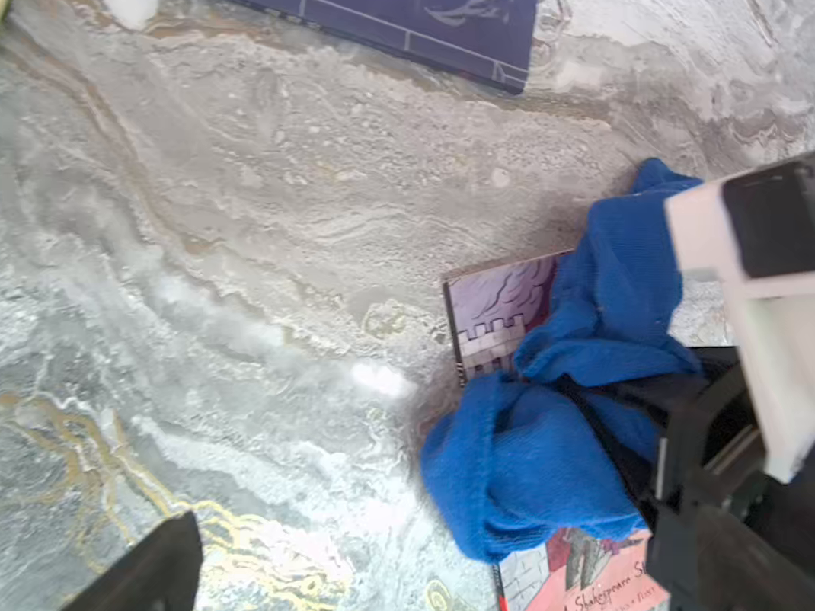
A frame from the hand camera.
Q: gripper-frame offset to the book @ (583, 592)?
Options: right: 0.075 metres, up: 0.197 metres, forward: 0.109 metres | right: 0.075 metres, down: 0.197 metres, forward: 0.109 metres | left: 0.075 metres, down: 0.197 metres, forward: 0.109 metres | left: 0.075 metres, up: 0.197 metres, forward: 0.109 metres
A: right: 0.075 metres, down: 0.197 metres, forward: 0.109 metres
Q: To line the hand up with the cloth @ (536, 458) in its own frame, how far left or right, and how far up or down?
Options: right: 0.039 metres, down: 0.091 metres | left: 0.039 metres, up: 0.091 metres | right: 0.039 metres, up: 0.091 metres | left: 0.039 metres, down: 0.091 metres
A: right: 0.039 metres, down: 0.091 metres
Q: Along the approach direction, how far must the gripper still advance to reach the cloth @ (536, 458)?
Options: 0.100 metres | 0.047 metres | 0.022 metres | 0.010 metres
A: 0.100 metres
